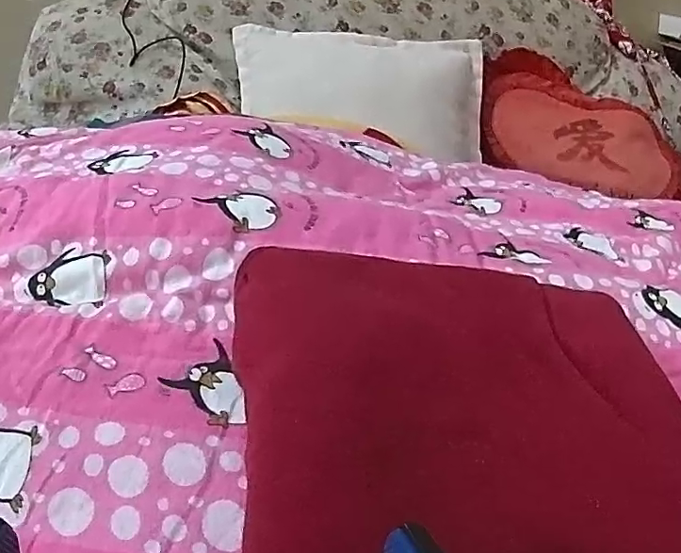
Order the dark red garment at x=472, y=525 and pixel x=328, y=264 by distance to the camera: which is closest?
The dark red garment at x=472, y=525, it seems.

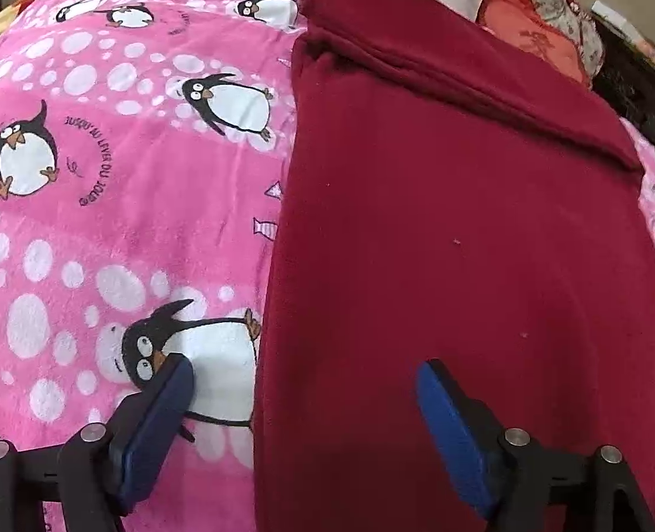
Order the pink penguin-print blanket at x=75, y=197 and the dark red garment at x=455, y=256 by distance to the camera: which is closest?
The pink penguin-print blanket, it seems.

